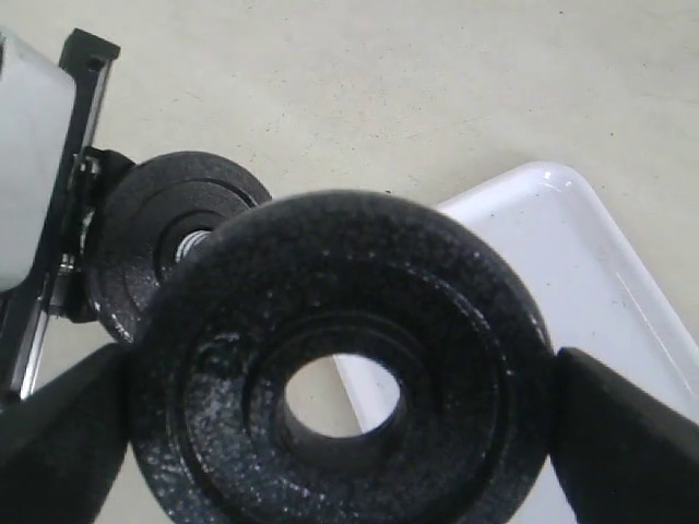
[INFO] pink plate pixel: no pink plate visible
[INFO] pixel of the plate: 329,284
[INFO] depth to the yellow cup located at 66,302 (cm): not visible
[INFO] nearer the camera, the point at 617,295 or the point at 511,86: point at 617,295
